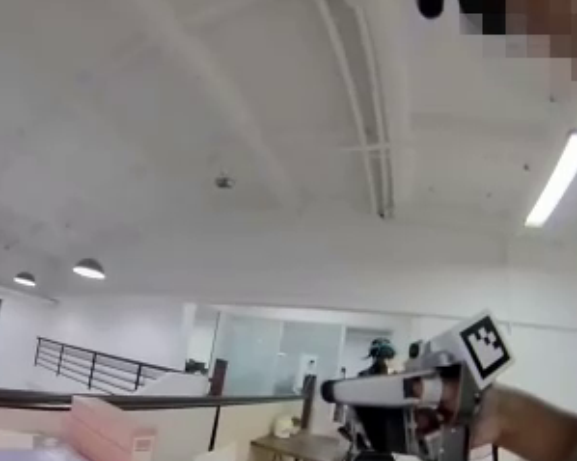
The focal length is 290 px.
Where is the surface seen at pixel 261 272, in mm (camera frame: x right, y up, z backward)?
(-385, -612, -4289)

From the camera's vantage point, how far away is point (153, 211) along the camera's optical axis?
15.157ft

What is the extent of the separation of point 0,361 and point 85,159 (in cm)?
477.7

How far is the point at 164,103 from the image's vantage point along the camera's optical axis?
9.678 feet

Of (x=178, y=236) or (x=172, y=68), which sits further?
(x=178, y=236)

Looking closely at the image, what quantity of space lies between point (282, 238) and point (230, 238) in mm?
834

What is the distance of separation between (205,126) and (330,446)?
3.397m

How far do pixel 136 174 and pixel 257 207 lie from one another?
1.862 metres

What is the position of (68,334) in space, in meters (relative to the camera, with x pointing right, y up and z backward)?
(-4.478, -1.893, -4.542)

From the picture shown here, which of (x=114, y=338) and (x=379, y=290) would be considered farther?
(x=114, y=338)

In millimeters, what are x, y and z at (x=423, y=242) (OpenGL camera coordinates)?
(1803, -85, -3989)

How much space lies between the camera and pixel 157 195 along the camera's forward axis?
429.0 centimetres

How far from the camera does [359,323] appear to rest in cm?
533.2

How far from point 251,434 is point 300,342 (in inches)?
155.24

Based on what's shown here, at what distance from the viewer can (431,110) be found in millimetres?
2707

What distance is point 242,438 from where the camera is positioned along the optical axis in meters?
1.453

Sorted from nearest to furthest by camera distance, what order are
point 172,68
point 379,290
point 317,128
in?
1. point 172,68
2. point 317,128
3. point 379,290

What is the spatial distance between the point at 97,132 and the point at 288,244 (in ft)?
9.664

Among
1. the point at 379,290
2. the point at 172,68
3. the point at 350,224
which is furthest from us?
the point at 350,224

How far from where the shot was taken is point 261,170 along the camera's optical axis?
3.834 meters

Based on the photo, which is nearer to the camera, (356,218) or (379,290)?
(379,290)

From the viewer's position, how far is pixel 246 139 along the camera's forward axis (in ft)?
10.883

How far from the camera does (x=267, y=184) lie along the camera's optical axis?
4.087 m
